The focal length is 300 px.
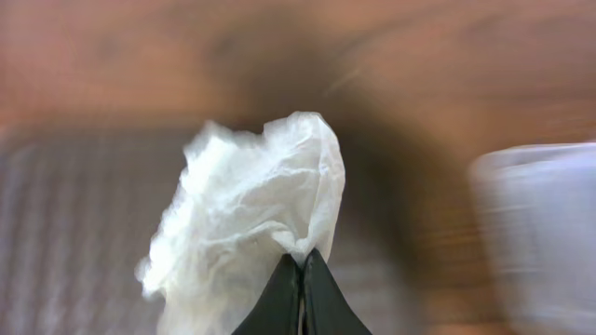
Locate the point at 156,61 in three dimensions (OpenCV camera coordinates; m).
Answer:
(-0.114, -0.086, 0.249)

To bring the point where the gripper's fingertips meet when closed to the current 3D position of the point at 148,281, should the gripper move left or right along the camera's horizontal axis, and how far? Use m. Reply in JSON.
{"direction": "left", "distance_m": 0.098}

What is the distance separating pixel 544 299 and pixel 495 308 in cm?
3.8

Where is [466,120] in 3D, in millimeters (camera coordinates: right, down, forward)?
(151, -40, 266)

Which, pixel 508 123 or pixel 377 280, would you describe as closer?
pixel 377 280

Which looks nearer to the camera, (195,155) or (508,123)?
(195,155)

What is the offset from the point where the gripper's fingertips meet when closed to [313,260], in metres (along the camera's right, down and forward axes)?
(0.005, -0.009, -0.011)

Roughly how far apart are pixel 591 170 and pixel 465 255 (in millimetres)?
147

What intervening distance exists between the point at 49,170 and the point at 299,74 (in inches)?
7.95

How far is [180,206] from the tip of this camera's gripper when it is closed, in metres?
0.142

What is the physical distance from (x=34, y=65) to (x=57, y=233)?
13.6 cm

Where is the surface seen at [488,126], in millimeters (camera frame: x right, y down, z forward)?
(172, -36, 267)

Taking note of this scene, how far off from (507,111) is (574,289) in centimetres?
15.3

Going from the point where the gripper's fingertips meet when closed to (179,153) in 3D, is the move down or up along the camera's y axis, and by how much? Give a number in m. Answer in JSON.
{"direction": "up", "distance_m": 0.045}

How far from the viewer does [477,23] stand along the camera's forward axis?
297 mm

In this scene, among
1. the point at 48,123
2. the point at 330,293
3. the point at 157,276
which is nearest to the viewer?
the point at 330,293

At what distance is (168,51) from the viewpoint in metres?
0.253

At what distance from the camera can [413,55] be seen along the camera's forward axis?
278 mm

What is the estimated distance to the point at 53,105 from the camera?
229 millimetres

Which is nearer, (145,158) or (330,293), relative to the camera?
(330,293)

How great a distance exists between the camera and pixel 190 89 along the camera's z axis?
24.5cm

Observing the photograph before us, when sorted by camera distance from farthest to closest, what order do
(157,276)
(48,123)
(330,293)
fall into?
(48,123)
(157,276)
(330,293)

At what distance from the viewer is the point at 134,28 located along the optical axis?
255 millimetres

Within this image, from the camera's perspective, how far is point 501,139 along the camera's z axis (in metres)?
0.265

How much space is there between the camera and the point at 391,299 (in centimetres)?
21.7

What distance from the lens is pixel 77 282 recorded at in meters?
0.196

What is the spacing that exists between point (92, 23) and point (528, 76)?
1.303 feet
